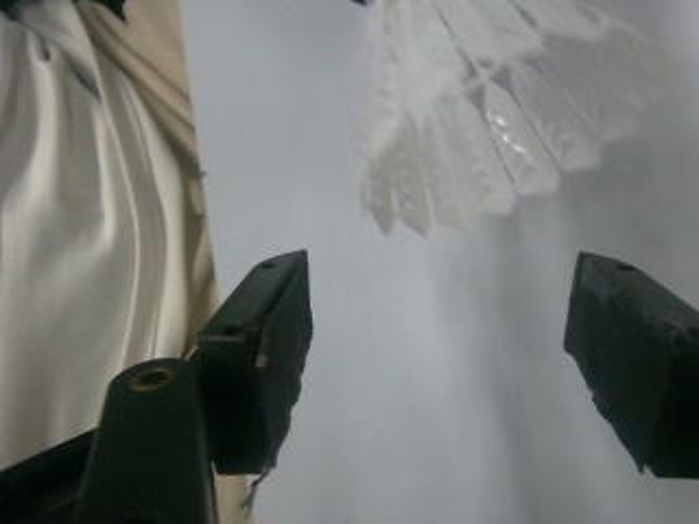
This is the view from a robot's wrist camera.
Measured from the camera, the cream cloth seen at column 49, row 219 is 0.234 m away.
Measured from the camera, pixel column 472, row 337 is 0.179 m away.
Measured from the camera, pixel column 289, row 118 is 0.208 m away.
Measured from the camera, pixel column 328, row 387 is 0.193 m away.
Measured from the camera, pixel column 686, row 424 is 0.066 m away.
